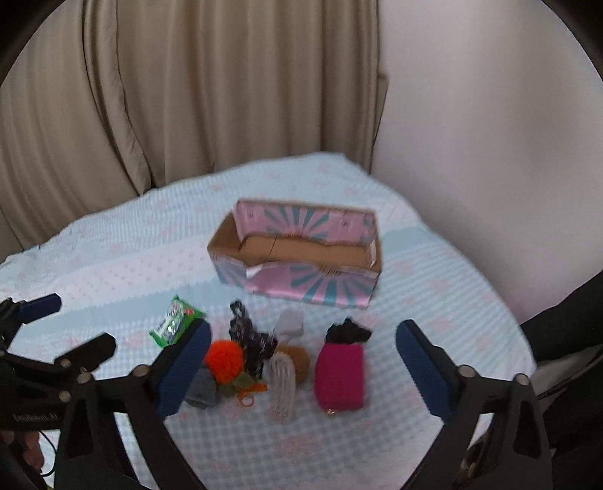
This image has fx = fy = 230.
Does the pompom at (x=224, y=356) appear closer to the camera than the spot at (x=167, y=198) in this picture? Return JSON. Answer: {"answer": true}
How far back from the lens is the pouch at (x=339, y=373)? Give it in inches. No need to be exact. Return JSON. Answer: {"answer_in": 11}
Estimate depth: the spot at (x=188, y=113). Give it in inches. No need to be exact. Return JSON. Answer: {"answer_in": 27}
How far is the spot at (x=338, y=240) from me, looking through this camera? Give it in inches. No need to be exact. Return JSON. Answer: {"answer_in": 21}
